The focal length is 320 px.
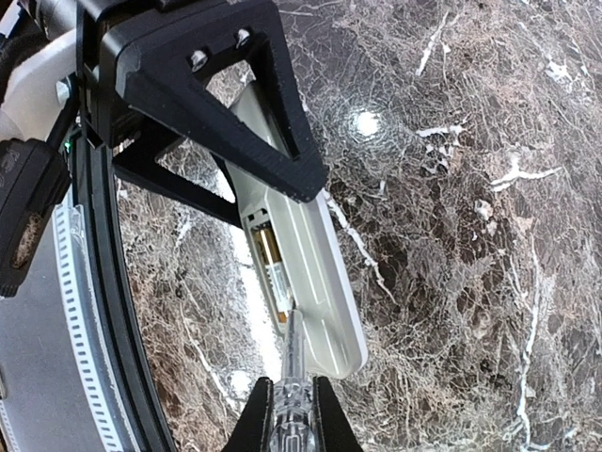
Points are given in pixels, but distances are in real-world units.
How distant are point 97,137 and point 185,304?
17.9 centimetres

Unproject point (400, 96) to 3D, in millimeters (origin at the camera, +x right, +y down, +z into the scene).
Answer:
(89, -107, 241)

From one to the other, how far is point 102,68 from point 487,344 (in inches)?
10.99

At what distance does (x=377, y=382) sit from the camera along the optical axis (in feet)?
0.738

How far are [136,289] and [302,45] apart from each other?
28.6cm

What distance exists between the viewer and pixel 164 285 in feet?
0.935

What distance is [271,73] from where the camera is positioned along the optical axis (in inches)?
4.34

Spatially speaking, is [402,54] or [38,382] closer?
[402,54]

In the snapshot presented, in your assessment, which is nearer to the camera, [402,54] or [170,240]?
[402,54]

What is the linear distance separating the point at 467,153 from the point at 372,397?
20.5 centimetres

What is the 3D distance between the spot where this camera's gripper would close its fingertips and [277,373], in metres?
0.169

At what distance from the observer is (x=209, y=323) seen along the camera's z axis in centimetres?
26.8

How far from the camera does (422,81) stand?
0.236m

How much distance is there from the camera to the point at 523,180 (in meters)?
0.207

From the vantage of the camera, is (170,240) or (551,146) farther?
(170,240)

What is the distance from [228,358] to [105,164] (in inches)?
9.89

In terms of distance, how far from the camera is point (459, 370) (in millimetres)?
208

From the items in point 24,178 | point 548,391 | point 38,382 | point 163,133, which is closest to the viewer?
point 24,178

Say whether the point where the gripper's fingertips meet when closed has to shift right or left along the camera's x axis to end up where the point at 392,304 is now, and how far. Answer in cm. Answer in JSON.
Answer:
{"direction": "right", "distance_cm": 7.5}

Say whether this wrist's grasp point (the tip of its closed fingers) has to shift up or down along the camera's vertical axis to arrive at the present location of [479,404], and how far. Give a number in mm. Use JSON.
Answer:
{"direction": "down", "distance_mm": 89}

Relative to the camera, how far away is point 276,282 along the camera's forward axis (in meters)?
0.140

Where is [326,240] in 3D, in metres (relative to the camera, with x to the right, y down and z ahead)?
(0.013, 0.005, 0.124)

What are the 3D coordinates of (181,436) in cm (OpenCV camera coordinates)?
(-11.3, 21.3, 26.8)

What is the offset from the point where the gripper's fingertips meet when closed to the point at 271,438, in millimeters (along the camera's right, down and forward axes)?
(-5, -5, -32)

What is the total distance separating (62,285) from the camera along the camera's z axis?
0.328 metres

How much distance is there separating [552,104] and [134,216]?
16.12 inches

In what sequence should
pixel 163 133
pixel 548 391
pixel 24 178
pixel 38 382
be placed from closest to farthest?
pixel 24 178 < pixel 163 133 < pixel 548 391 < pixel 38 382
